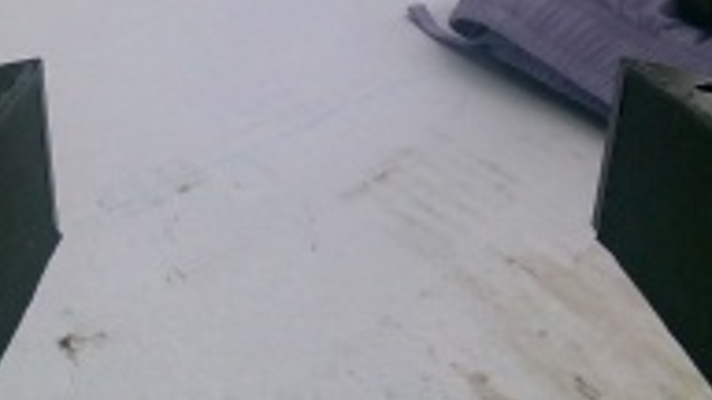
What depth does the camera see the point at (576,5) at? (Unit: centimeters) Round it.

37 centimeters

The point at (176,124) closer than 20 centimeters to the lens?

no

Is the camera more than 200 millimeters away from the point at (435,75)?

yes

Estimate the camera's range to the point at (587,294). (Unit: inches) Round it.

11 inches

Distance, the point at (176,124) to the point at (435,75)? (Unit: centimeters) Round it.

13 centimeters

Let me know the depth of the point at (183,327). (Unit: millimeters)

227 millimeters

